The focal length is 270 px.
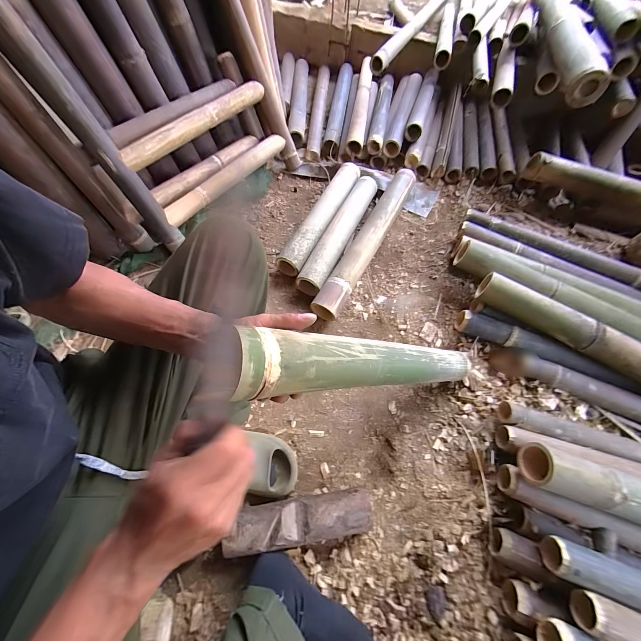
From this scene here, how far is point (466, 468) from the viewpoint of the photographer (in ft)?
1.93

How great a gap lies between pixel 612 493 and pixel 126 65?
135.5cm

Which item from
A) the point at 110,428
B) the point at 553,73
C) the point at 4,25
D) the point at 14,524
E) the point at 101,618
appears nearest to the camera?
the point at 101,618

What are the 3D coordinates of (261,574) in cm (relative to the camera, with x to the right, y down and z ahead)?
(-9.8, 41.7, 44.8)

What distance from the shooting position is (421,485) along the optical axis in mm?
574

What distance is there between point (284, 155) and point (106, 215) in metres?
0.61

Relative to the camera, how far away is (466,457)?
595 mm

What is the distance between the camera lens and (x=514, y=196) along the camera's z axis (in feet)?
3.35

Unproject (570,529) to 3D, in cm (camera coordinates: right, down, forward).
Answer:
(46.3, 38.8, 50.5)

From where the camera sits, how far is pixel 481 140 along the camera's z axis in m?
1.16

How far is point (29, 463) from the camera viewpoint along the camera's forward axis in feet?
0.74

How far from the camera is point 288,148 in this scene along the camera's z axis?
970 millimetres

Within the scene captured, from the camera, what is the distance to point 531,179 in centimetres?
96.2

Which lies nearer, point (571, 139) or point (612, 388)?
point (612, 388)

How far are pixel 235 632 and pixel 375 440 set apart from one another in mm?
375

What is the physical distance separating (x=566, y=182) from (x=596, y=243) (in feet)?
0.76

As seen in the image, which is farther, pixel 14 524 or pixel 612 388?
pixel 612 388

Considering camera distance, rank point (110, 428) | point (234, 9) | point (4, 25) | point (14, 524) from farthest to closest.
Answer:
1. point (234, 9)
2. point (4, 25)
3. point (110, 428)
4. point (14, 524)

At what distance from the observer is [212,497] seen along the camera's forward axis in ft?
0.68

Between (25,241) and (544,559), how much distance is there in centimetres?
84.6

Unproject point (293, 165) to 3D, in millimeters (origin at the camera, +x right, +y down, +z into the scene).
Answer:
(-100, -574, 1013)

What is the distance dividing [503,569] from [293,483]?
415 millimetres
